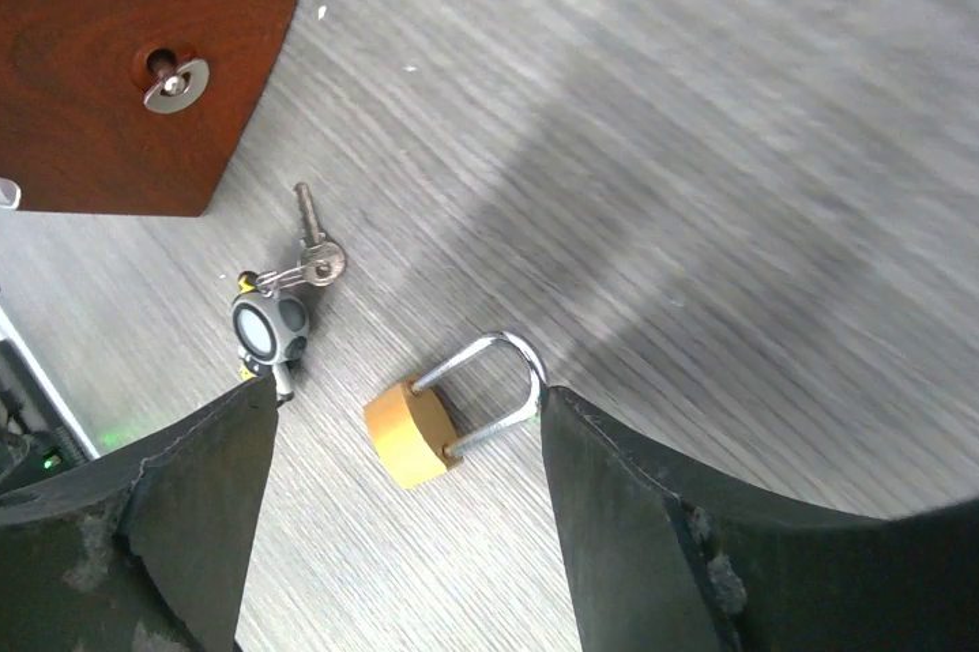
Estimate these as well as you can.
the key at (324, 257) distance from fingertips:
7 centimeters
distance, fingertips to the long-shackle brass padlock at (421, 447):
3 centimeters
